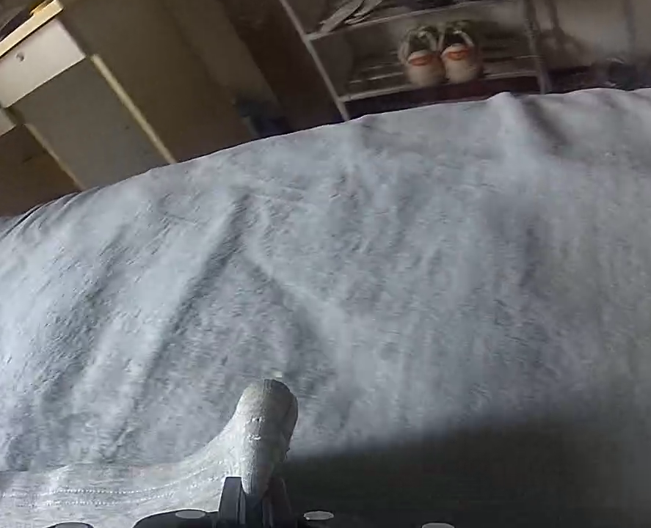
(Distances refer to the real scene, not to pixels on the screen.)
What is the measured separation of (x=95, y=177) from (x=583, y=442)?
1.282 metres

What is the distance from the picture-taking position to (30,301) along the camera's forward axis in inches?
15.73

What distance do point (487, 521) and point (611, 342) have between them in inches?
3.22

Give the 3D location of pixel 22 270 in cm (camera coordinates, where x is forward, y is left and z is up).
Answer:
(46.5, 28.5, 0.2)

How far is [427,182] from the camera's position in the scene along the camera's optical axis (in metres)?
0.305

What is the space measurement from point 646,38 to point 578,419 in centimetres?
124.9

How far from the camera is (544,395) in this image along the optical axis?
0.182 meters

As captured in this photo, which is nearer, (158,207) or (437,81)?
(158,207)

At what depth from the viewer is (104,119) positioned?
3.707ft

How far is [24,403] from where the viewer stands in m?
0.303

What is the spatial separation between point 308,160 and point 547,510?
0.291m

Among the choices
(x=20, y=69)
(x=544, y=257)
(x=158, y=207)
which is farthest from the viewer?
(x=20, y=69)

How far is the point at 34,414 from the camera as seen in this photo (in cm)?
29.1

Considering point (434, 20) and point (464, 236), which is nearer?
point (464, 236)

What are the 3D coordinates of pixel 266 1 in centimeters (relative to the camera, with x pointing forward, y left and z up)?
(112.7, 11.4, 59.3)

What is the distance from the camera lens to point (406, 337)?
0.745 ft

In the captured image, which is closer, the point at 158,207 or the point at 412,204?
the point at 412,204

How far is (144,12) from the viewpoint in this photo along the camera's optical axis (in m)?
1.062

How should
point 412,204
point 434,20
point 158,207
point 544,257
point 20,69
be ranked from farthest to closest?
point 434,20
point 20,69
point 158,207
point 412,204
point 544,257

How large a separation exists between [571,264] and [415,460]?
0.357 ft

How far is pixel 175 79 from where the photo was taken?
3.736ft

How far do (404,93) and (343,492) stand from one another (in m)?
1.090

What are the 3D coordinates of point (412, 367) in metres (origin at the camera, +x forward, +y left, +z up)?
(0.215, -0.035, -0.040)
